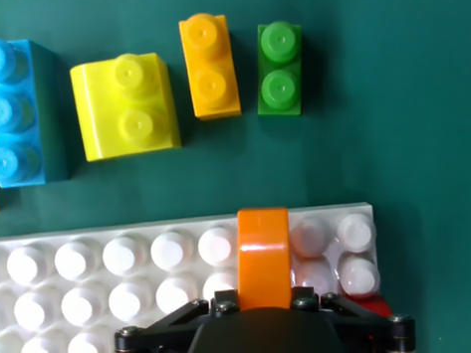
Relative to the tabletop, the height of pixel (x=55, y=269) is 3 centimetres.
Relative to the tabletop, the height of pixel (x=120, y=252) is 4 centimetres.
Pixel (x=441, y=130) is 0 centimetres above the tabletop.
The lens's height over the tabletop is 34 centimetres.
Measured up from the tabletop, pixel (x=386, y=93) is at 0 centimetres.
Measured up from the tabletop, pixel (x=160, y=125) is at 5 centimetres.
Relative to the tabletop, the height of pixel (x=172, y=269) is 4 centimetres.
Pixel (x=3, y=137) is 5 centimetres above the tabletop.
